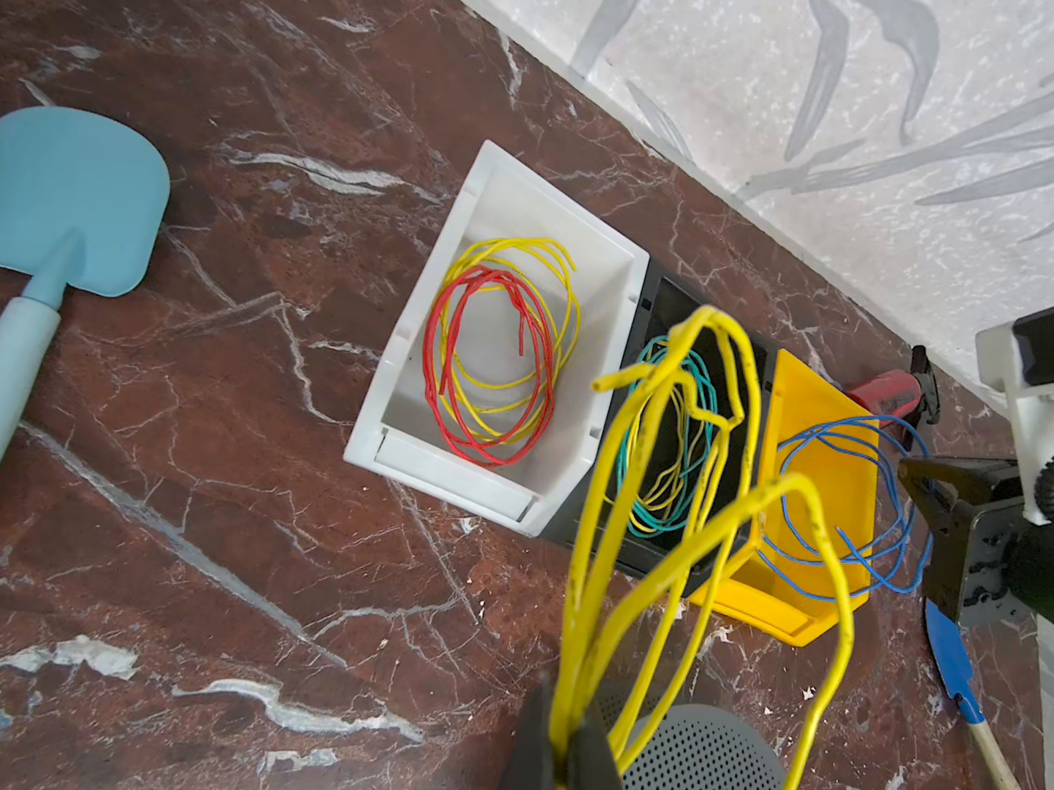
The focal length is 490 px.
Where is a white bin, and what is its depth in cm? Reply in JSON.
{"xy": [508, 202], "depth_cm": 29.5}
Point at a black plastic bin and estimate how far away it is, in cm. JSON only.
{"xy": [669, 302], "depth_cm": 34.0}
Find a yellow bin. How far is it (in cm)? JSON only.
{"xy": [757, 597], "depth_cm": 35.8}
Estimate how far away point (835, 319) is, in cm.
53.5
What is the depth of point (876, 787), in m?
0.44
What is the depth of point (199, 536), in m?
0.25
